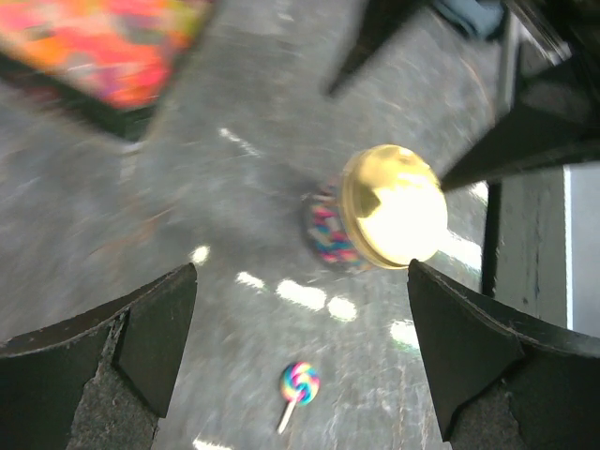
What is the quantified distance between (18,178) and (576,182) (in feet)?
1.989

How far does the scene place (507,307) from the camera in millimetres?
97

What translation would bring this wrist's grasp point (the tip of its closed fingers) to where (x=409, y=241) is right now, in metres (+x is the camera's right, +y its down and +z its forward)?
(0.069, -0.009, 0.089)

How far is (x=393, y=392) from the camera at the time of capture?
0.286m

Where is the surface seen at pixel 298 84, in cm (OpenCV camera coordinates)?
(-0.6, -12.4, 32.0)

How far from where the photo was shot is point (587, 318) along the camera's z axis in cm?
42.4

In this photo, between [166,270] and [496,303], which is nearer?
[496,303]

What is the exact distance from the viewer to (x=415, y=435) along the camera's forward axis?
286mm

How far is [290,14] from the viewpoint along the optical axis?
1.104 ft

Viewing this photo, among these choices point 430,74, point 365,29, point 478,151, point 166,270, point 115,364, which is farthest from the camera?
point 430,74

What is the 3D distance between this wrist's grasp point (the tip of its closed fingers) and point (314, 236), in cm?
12.3

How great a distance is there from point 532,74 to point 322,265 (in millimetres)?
442

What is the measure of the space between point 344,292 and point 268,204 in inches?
3.56

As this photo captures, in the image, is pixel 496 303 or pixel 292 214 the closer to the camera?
pixel 496 303

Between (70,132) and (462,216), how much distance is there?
13.57 inches

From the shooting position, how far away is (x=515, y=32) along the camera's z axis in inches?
20.35

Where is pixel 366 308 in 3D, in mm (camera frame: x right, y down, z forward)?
(48, 66, 294)

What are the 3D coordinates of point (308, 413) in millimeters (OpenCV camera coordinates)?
(2, 129, 251)

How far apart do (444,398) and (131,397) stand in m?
0.089

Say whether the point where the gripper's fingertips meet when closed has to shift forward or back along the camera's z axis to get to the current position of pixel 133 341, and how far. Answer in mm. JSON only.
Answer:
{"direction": "back", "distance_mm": 54}

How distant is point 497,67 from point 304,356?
453 mm

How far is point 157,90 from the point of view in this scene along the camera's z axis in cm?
24.6

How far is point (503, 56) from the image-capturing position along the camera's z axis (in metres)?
0.497

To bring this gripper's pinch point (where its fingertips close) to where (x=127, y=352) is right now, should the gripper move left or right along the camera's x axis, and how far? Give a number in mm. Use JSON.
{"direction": "left", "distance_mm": 44}

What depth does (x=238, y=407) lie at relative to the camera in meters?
0.232

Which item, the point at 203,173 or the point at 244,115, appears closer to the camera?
the point at 203,173

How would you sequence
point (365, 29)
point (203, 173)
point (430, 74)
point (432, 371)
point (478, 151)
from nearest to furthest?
point (432, 371) < point (365, 29) < point (478, 151) < point (203, 173) < point (430, 74)
